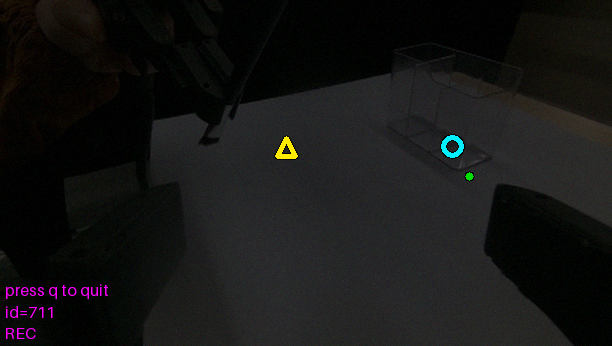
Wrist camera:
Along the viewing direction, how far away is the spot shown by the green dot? Measured from the camera, the spot shown by the green dot is 0.329 m away.
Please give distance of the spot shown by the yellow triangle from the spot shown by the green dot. From the spot shown by the yellow triangle to the spot shown by the green dot it is 0.213 m.
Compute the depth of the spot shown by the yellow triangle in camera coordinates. The distance from the camera to the spot shown by the yellow triangle is 0.401 m.
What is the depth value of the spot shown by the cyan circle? Looking through the camera, the spot shown by the cyan circle is about 0.328 m away.
